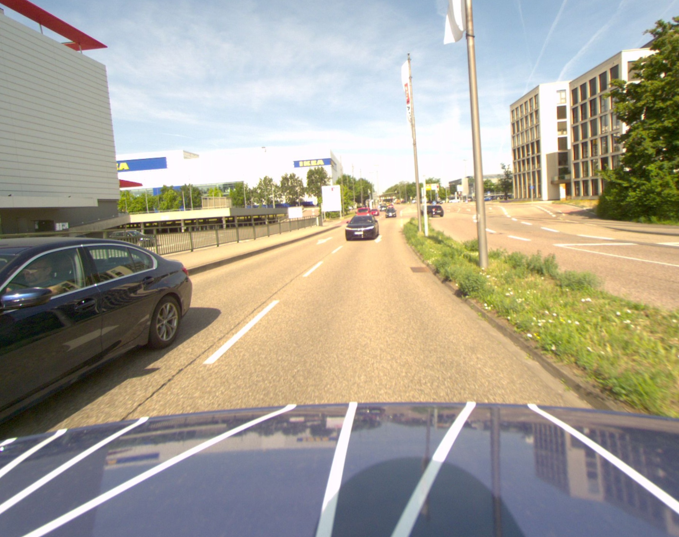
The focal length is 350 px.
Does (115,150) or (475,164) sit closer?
(475,164)

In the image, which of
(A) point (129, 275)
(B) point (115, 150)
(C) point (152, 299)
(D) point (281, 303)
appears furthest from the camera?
(B) point (115, 150)

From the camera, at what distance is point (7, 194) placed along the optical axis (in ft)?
133

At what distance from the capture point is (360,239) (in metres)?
23.1

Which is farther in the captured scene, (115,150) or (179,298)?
(115,150)

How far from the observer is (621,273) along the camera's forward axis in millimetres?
7828

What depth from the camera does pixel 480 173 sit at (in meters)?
7.57

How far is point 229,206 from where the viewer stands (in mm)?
57278

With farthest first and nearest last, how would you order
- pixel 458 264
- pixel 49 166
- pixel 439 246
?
pixel 49 166 > pixel 439 246 > pixel 458 264

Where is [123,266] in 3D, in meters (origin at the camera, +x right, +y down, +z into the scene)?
(-2.55, -0.05, 4.28)

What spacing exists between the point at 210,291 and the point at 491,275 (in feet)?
22.1

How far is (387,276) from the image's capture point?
32.7ft

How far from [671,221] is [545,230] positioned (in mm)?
7159

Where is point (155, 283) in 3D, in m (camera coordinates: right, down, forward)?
(-2.31, 0.17, 4.56)

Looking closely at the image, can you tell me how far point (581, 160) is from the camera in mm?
62412

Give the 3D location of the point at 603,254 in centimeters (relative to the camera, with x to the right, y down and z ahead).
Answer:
(860, -47, 1096)

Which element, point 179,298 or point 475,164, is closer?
point 179,298

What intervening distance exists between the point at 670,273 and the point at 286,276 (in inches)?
374

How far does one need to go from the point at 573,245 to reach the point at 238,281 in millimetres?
12992

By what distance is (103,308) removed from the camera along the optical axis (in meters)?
3.56

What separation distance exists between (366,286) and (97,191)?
192 feet

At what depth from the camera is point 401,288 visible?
833cm

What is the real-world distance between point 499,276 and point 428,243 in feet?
28.4
